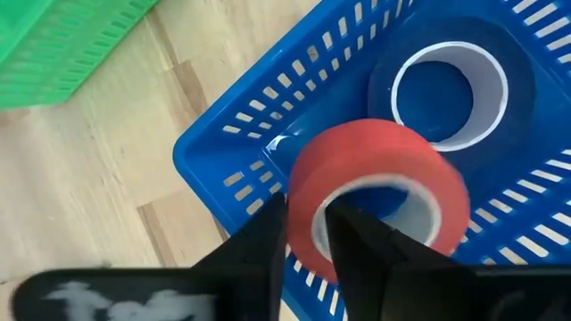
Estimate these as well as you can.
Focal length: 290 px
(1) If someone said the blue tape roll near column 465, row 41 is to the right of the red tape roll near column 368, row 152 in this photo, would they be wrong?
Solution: no
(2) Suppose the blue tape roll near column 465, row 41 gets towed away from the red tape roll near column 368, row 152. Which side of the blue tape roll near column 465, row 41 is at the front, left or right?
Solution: right
